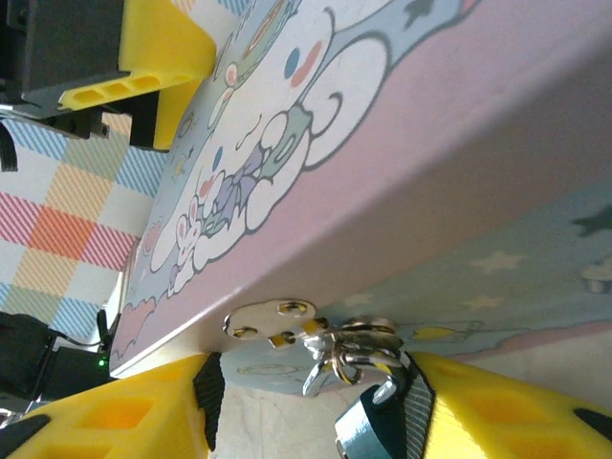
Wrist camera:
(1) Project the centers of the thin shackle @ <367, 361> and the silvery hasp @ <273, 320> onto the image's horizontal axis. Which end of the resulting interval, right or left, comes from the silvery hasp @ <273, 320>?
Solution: left
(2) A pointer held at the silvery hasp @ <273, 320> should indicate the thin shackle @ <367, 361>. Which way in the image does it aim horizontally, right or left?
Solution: right
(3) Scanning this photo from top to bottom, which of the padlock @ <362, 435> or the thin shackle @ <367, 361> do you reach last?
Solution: the padlock
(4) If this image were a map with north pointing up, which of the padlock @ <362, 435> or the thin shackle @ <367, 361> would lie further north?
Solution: the thin shackle
